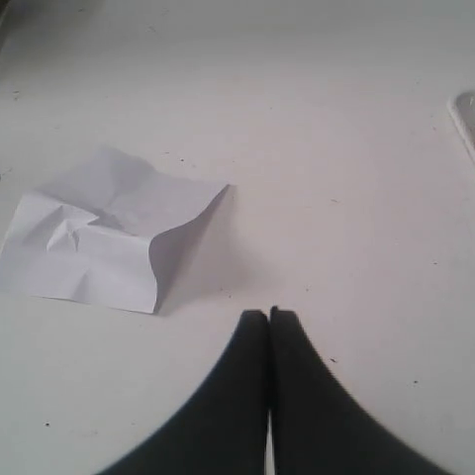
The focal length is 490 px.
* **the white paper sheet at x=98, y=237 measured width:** 4 in
